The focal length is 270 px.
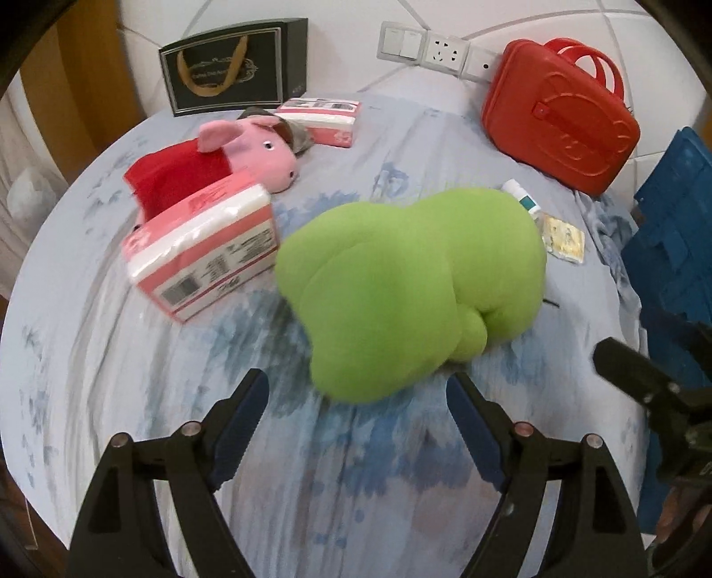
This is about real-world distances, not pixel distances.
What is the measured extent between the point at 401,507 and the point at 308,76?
2.214 ft

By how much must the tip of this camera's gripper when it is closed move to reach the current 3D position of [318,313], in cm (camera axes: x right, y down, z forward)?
(-1.8, -2.8, 1.2)

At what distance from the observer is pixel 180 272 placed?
159 millimetres

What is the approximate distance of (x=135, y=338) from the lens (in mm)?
193

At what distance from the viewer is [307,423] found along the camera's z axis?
0.18m

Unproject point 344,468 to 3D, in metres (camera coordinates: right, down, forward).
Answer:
(-0.007, 0.121, 0.171)

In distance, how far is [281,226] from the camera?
10.22 inches

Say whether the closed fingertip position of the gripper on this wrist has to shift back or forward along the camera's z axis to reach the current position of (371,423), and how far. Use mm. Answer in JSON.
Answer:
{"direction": "forward", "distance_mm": 57}

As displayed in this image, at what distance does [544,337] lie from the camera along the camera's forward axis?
0.762 ft

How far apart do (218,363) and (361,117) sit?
42.3cm

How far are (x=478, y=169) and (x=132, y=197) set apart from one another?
508 mm

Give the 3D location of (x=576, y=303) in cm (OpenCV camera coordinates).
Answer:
(27.5, 0.3, 25.6)

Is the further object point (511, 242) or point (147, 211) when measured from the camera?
point (147, 211)

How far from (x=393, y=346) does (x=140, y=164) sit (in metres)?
0.28

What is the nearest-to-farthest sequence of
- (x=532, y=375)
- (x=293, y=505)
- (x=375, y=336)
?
(x=375, y=336)
(x=293, y=505)
(x=532, y=375)

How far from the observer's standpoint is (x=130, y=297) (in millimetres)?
209

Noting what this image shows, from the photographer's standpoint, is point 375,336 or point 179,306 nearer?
point 375,336

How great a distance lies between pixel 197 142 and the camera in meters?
0.20

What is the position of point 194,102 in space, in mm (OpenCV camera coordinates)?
(-310, -384, 357)

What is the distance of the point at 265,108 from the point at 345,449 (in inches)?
20.52

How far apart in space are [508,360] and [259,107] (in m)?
0.54

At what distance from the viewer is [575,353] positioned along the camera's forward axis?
227 millimetres

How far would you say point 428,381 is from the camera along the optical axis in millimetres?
206

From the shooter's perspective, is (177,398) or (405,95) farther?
(405,95)

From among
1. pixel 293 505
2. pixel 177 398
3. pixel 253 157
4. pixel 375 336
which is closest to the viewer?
pixel 375 336

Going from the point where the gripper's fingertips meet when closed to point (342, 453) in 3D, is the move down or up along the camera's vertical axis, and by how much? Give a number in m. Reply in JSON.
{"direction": "down", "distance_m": 0.076}

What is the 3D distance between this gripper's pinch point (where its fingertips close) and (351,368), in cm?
0.8
